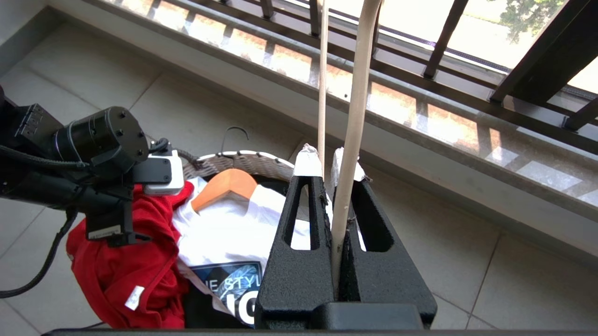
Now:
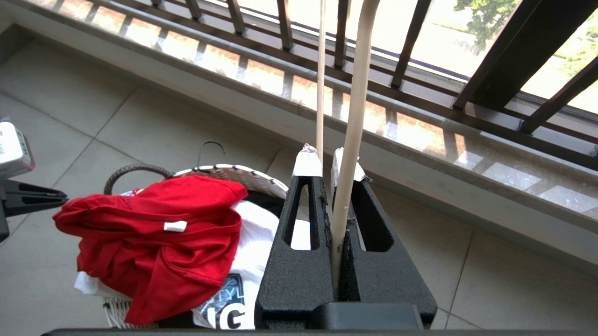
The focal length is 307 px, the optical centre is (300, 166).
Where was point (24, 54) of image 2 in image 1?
[57, 36]
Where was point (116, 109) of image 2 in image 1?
[142, 93]
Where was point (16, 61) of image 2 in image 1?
[49, 43]
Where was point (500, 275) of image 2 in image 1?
[527, 279]
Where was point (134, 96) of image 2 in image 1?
[160, 80]
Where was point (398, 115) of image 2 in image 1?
[429, 106]
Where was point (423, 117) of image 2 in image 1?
[456, 110]
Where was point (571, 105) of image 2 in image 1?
out of view
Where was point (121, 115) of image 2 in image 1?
[146, 98]
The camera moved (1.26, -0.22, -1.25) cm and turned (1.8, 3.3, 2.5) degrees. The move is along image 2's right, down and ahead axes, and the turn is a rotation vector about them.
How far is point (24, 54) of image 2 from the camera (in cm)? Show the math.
Same point in image 1: (57, 36)
Lens distortion: small
With the camera's turn undone = (57, 36) rotated by (-1.8, -3.3, -2.5) degrees = (25, 53)
Parallax in x = 25 - 24 = 1 px, too small to triangulate
Depth by eye: about 118.1 cm
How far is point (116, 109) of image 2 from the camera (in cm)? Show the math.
Same point in image 1: (142, 93)
Lens distortion: small
With the camera's turn undone = (142, 93) rotated by (-1.8, -3.3, -2.5) degrees = (117, 108)
Parallax in x = 117 - 116 = 1 px, too small to triangulate
Depth by eye: about 104.3 cm
